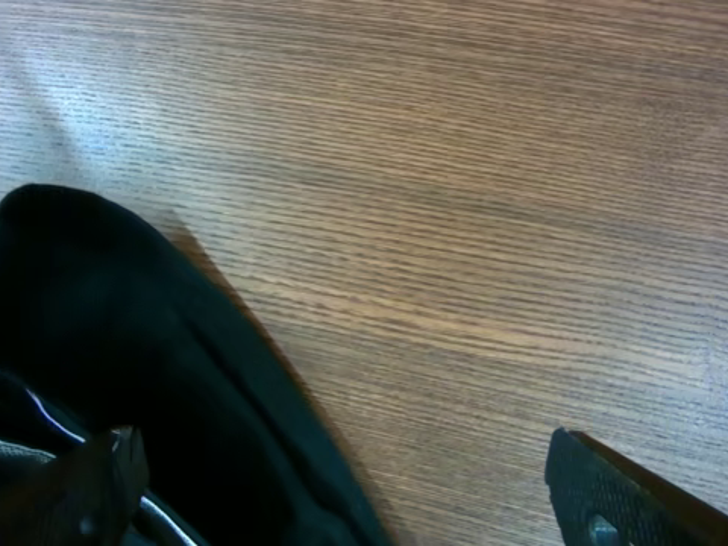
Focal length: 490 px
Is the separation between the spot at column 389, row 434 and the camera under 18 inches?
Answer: Yes
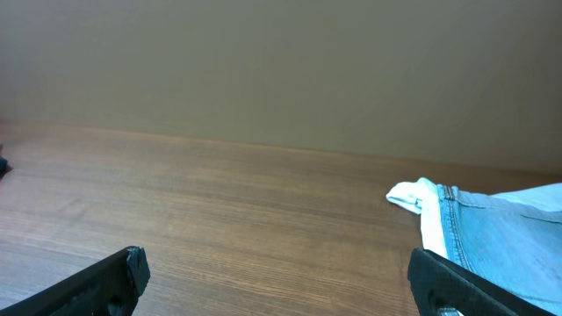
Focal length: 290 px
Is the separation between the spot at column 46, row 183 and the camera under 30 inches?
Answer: Yes
